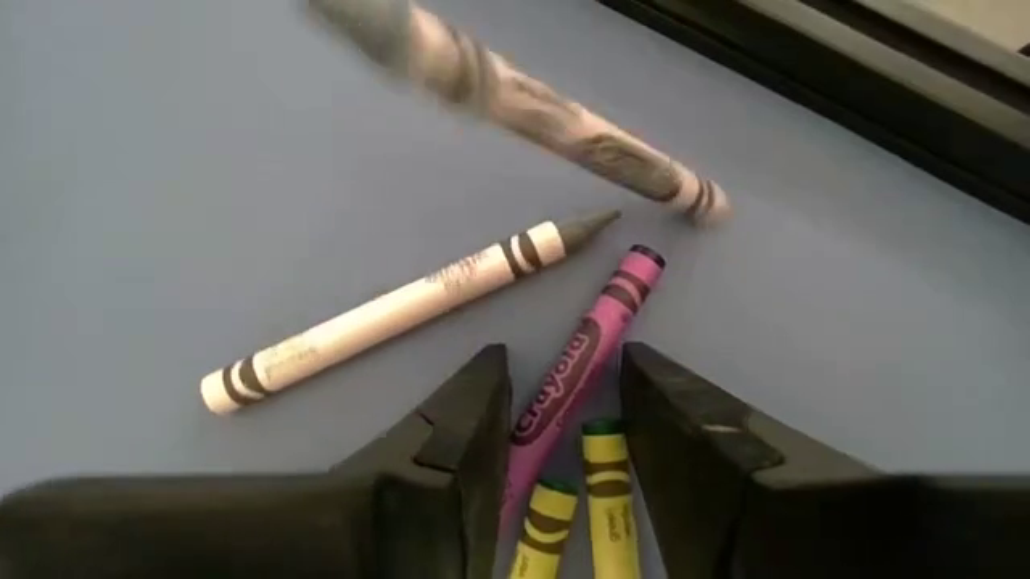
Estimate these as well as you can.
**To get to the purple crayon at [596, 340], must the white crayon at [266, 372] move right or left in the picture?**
Right

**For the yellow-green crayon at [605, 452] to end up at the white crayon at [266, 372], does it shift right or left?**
Left

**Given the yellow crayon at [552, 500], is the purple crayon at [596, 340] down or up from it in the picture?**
Up

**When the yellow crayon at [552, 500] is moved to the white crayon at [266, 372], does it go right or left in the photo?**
Left

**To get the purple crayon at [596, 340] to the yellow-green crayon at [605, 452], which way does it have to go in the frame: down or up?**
Down

